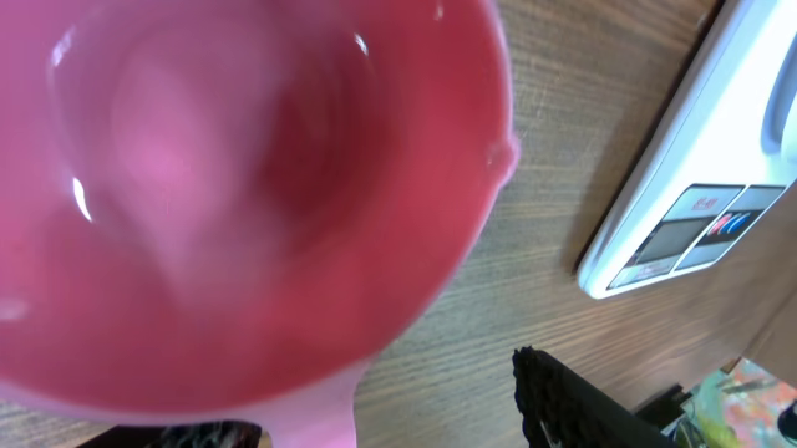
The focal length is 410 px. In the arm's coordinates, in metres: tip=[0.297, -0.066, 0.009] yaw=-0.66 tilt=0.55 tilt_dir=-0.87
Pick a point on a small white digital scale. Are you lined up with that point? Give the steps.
Small white digital scale: pixel (715, 172)
Spot straight below the gripper: (348, 299)
Error right in the picture ~ 0.146 m
Error up in the picture ~ 0.014 m
Picture right, in the arm's axes = (cos(yaw), sin(yaw)) = (cos(-0.66), sin(-0.66)) = (0.790, -0.613)
Picture up, in the arm's axes = (-sin(yaw), cos(yaw)) = (0.613, 0.790)
Move = error right * picture right + error up * picture up = 0.146 * (0.790, -0.613) + 0.014 * (0.613, 0.790) = (0.124, -0.078) m
Target = tip + move = (0.297, -0.066) + (0.124, -0.078) = (0.421, -0.144) m
Distance to move = sqrt(0.124**2 + (-0.078)**2) = 0.146 m
Lined up (within 0.02 m)? 0.146 >= 0.02, so no
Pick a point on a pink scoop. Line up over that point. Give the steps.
Pink scoop: pixel (258, 144)
Spot straight below the gripper: (348, 299)
Error right in the picture ~ -0.018 m
Error up in the picture ~ 0.052 m
Picture right, in the arm's axes = (cos(yaw), sin(yaw)) = (cos(-0.66), sin(-0.66)) = (0.790, -0.613)
Picture up, in the arm's axes = (-sin(yaw), cos(yaw)) = (0.613, 0.790)
Move = error right * picture right + error up * picture up = -0.018 * (0.790, -0.613) + 0.052 * (0.613, 0.790) = (0.018, 0.052) m
Target = tip + move = (0.297, -0.066) + (0.018, 0.052) = (0.315, -0.014) m
Distance to move = sqrt(0.018**2 + 0.052**2) = 0.055 m
Lined up to begin with (within 0.02 m)? 0.055 >= 0.02, so no
